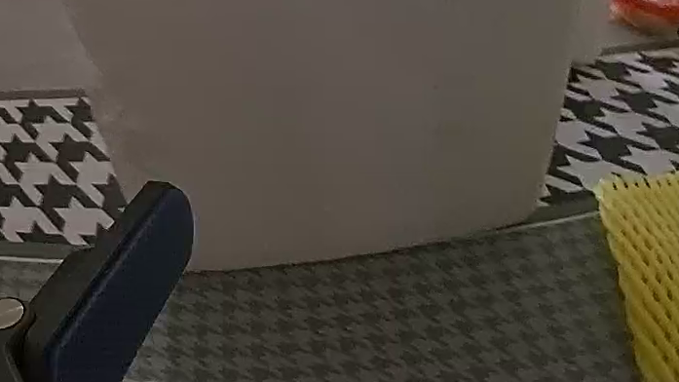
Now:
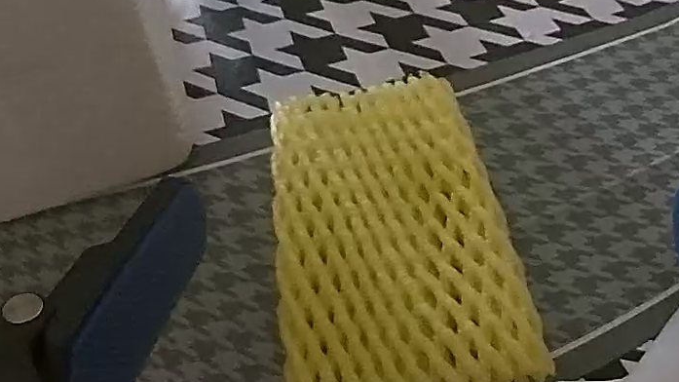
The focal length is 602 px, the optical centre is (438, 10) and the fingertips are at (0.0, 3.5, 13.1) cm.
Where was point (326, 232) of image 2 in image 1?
[658, 263]
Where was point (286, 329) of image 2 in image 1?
[638, 327]
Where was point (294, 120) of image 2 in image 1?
[618, 191]
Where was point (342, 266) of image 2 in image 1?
[671, 285]
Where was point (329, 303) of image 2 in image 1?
[666, 308]
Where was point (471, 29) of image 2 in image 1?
out of view
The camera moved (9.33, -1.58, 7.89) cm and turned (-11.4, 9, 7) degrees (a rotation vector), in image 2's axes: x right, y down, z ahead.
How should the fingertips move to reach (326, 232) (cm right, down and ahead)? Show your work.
Match in image 1: (658, 263)
Lens distortion: too large to triangulate
Depth ≈ 16.2 cm
Right of the camera ≈ -3.2 cm
Down from the camera ≈ 6.3 cm
From the fingertips = (right, down, depth) − fingertips = (-3.2, 6.3, 16.2) − (0.0, 3.5, 13.1) = (-3.2, 2.8, 3.1) cm
Is that point where the fingertips would close? no
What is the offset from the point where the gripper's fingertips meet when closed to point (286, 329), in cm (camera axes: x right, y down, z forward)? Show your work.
Match in image 1: (638, 327)
Lens distortion: too large to triangulate
Depth ≈ 14.0 cm
Right of the camera ≈ -4.0 cm
Down from the camera ≈ 8.5 cm
From the fingertips = (right, down, depth) − fingertips = (-4.0, 8.5, 14.0) − (0.0, 3.5, 13.1) = (-4.0, 5.0, 0.9) cm
Is that point where the fingertips would close? no
